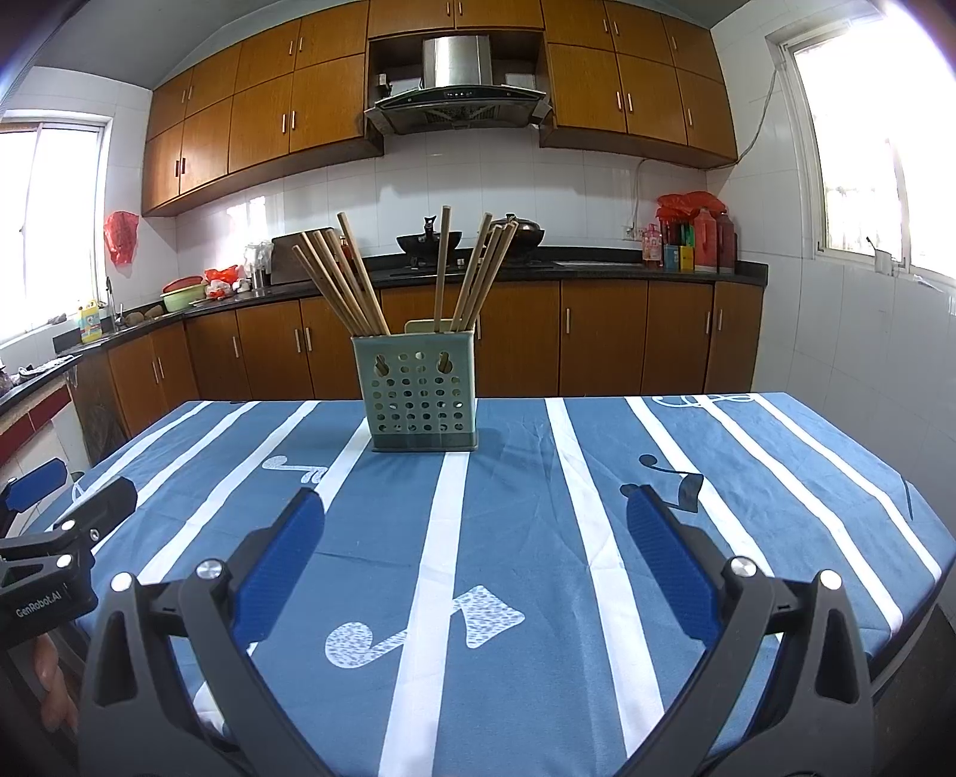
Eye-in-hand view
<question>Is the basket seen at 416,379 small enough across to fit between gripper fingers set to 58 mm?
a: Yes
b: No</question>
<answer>b</answer>
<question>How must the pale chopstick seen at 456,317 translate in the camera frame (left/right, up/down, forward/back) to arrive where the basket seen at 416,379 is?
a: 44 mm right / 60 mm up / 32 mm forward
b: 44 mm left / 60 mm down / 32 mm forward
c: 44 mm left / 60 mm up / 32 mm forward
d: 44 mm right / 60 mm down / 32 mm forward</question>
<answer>b</answer>
